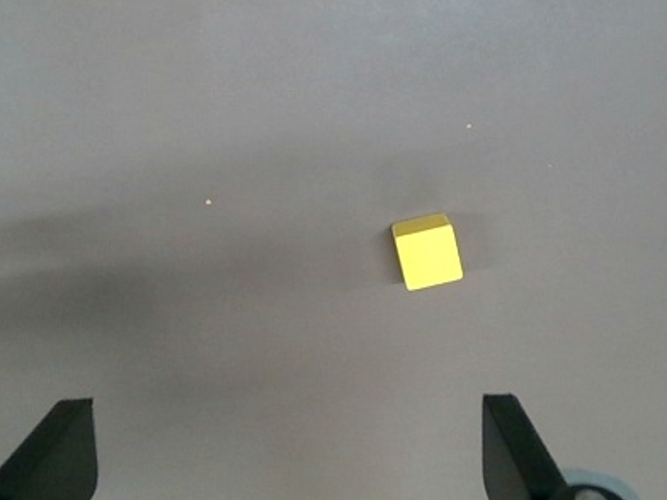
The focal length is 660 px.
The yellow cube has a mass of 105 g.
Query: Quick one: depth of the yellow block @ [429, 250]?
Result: 55.7 centimeters.
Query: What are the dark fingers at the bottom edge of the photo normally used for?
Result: Grasping and holding objects
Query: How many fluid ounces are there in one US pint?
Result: There are 16 US fluid ounces in one US pint.
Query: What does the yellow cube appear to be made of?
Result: Painted wood or plastic
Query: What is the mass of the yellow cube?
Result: 105 g
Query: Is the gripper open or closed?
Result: The gripper is open.
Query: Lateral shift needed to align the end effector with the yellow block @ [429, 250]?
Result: Right 9.6 centimeters.
